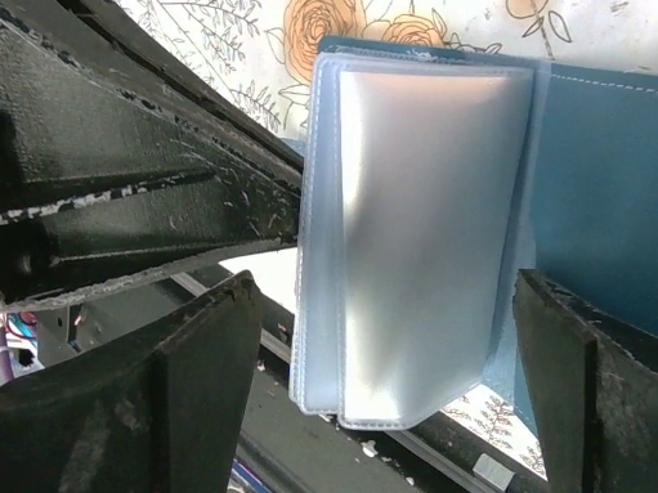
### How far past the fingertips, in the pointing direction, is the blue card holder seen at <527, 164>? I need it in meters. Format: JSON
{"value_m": 0.017}

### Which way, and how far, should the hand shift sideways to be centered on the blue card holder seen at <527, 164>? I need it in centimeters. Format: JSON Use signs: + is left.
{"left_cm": -3.5}

